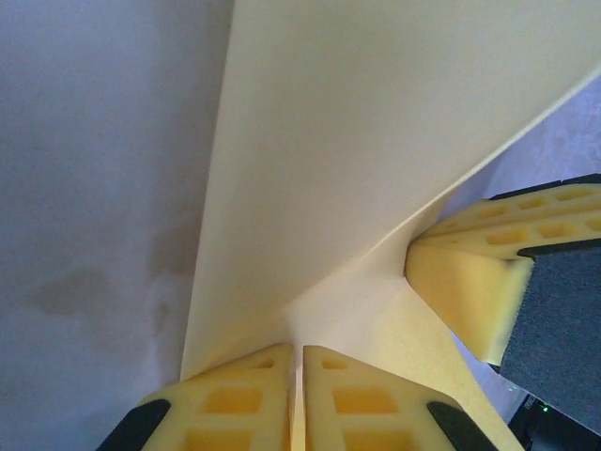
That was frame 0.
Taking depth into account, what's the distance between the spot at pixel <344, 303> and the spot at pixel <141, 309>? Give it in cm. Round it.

6

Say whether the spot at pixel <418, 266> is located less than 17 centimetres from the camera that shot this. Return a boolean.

true

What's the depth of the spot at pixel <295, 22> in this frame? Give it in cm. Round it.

7

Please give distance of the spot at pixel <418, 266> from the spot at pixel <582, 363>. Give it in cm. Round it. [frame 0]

5

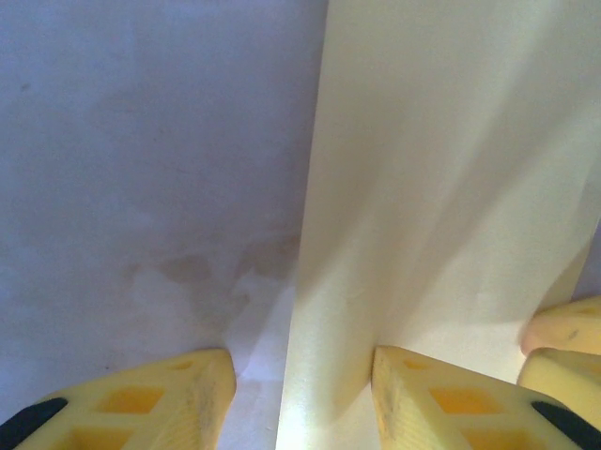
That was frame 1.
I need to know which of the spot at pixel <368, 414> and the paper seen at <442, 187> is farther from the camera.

spot at pixel <368, 414>

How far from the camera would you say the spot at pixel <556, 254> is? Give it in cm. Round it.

11

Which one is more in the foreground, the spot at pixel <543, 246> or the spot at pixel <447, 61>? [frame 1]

spot at pixel <447, 61>

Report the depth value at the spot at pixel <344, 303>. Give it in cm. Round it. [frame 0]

10

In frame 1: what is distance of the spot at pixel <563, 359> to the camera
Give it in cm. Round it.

9

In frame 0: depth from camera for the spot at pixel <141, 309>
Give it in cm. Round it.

6

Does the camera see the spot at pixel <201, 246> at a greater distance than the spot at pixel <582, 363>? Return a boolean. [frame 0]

false

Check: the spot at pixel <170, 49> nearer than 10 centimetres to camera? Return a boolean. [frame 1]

true

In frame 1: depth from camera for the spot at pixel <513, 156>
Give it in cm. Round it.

9

